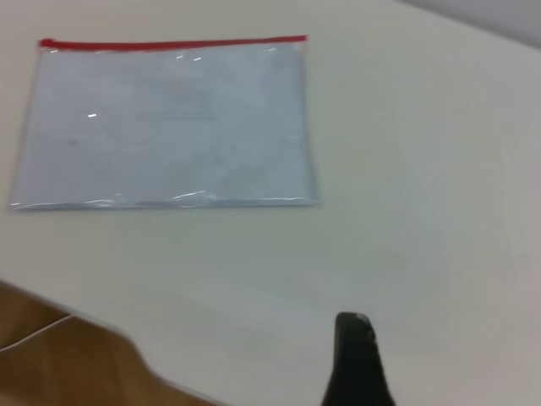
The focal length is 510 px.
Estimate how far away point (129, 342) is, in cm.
47.1
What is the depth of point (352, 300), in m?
0.511
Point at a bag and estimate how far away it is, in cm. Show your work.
Position in the image: (169, 118)
Opposite edges: (24, 125), (305, 120)
Size in pixels = √((305 - 24)² + (125 - 120)²) = 281 px
Real size ≈ 31.8 cm
Distance from the camera = focal length · real size / size in pixels = 510 · 31.8 / 281 = 57.7 cm
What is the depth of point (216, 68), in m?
0.641
